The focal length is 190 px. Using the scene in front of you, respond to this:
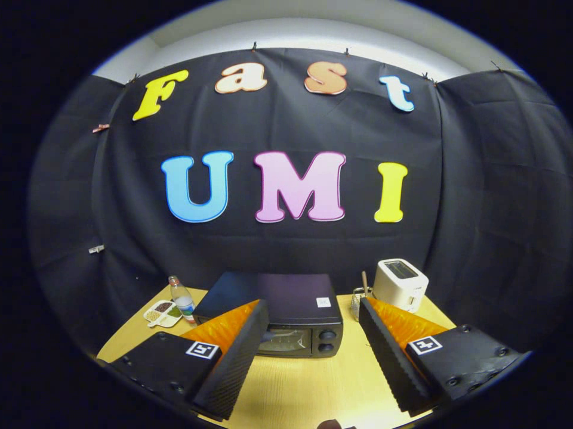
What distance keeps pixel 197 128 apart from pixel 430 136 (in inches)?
44.48

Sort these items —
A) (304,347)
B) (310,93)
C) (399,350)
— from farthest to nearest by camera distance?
(310,93) > (304,347) > (399,350)

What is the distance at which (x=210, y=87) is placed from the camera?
0.66 meters

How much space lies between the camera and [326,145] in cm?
72.1

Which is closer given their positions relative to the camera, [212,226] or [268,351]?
[268,351]

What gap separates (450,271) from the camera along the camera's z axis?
0.74m

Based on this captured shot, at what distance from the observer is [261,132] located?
2.339ft

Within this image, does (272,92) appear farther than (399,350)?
Yes

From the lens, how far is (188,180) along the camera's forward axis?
74.7cm

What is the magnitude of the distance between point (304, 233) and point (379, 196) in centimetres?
37.5

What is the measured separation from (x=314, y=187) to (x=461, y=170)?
2.675ft

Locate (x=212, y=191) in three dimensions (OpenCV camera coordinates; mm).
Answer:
(-311, -108, 754)

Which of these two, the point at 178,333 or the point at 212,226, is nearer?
the point at 178,333

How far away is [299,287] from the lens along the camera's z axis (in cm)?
51.2

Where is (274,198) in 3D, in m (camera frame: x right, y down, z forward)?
(-0.047, -0.074, 0.760)

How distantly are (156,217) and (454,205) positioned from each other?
1.50 m

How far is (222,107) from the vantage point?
687 mm

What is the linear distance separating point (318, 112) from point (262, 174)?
15.21 inches

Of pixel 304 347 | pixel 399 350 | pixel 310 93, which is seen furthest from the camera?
pixel 310 93

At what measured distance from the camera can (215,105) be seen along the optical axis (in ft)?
2.24

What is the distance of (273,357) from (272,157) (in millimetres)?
790

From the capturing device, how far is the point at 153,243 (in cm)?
79.5

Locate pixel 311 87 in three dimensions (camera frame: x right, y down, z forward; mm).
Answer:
(82, -643, 664)
